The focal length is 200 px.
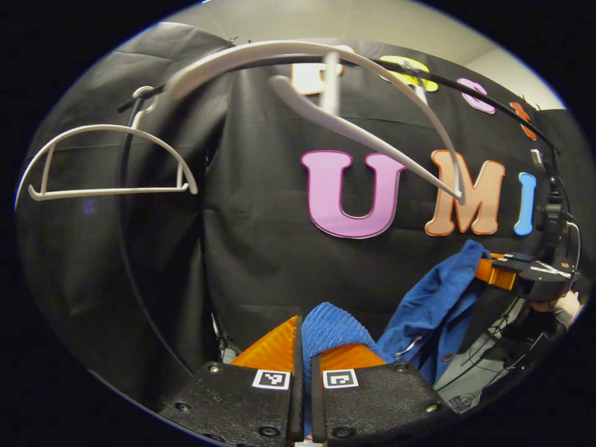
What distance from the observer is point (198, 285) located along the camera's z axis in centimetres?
63.7

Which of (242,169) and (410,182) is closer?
(410,182)

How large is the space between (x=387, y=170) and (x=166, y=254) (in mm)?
715

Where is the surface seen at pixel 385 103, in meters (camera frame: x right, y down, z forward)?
(0.269, -0.430, 0.472)

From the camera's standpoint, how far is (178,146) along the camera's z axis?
1.554 ft

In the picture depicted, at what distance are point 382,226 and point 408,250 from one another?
122mm

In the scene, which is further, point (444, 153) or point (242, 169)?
point (242, 169)

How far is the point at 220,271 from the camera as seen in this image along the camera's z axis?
0.689 metres

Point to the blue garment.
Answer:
(432, 304)

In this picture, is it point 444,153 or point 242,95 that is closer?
point 444,153

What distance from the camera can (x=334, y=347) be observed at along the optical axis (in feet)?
0.297

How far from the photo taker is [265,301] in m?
0.662

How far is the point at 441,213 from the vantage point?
1.572 ft

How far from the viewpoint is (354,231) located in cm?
57.1

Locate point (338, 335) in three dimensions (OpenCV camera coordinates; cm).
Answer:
(2.3, 7.5, 9.8)

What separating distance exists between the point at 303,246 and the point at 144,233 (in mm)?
475

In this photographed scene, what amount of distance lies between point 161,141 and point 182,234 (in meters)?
0.412

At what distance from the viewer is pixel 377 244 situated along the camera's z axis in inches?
21.89
